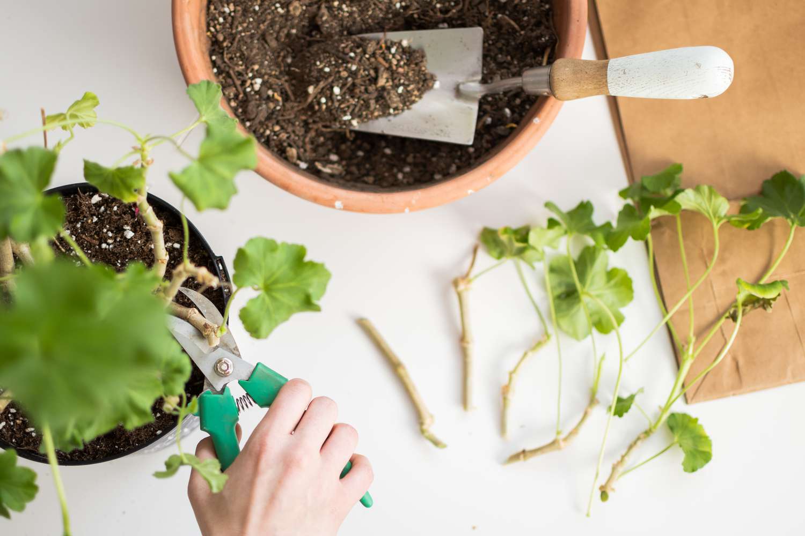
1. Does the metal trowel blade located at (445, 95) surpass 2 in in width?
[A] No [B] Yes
B
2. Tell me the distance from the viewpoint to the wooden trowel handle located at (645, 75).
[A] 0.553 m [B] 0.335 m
A
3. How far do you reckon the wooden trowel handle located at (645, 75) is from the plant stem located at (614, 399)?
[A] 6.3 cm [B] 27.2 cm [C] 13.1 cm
B
